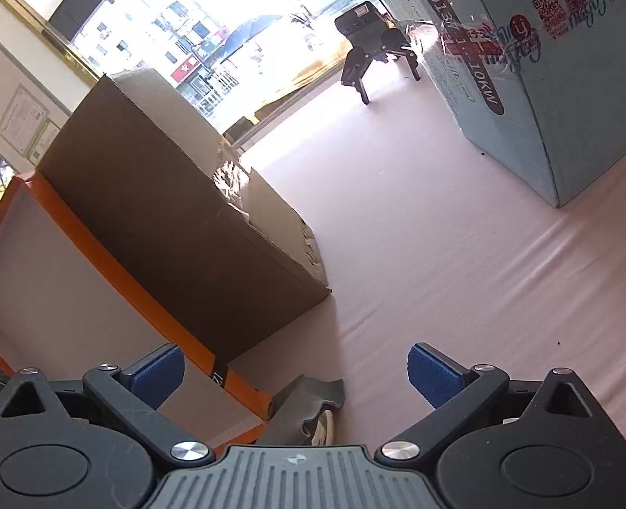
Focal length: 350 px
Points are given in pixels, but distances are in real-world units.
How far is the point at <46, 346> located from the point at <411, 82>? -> 0.692 metres
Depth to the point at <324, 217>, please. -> 0.490 metres
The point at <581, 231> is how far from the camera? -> 0.229 metres
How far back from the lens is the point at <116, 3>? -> 2.396 metres
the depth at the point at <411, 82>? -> 0.603 metres
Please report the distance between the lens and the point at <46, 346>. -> 0.277 metres
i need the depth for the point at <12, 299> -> 0.259 metres
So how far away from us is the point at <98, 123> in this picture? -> 0.229 metres
